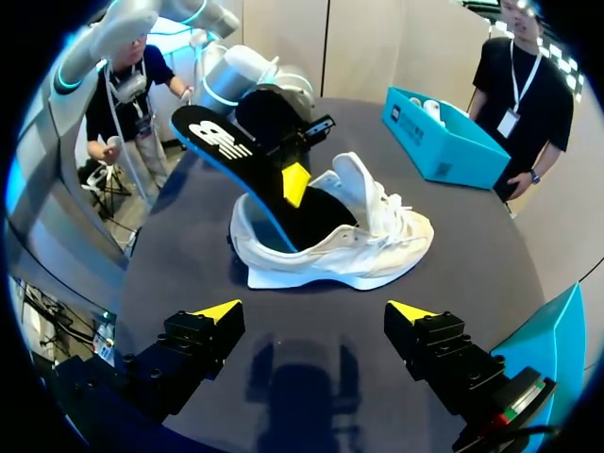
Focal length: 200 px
Let me know whether the spot at 146,221 is farther from the camera than 70 centimeters. no
How much is the distance from the blue underside at pixel 268,213 to the spot at 146,221, in centimeters? approx. 35.5 centimeters
Which is nearest the camera out of the spot at 373,350 and the blue underside at pixel 268,213? the blue underside at pixel 268,213
Camera-to-spot at 181,230 range, in centimeters? approx. 30.3 centimeters
Tell me whether the spot at 425,90 is closer to the camera than the spot at 308,353. no
Are the camera and the spot at 364,329 less than 10 centimeters apart? no
